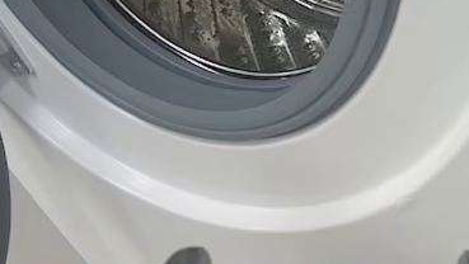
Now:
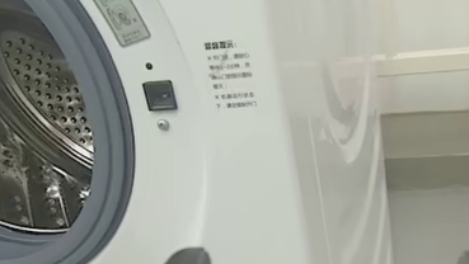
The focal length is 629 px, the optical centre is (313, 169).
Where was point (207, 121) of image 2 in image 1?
out of view
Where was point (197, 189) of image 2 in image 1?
out of view
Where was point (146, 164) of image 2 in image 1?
out of view
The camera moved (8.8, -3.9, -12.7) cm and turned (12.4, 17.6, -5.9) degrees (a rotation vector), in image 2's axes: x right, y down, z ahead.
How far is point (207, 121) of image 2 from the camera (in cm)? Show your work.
Same point in image 1: out of view, so can't triangulate
Estimated depth ≈ 42.7 cm
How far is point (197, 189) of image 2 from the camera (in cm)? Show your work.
Same point in image 1: out of view, so can't triangulate
Estimated depth ≈ 47.4 cm
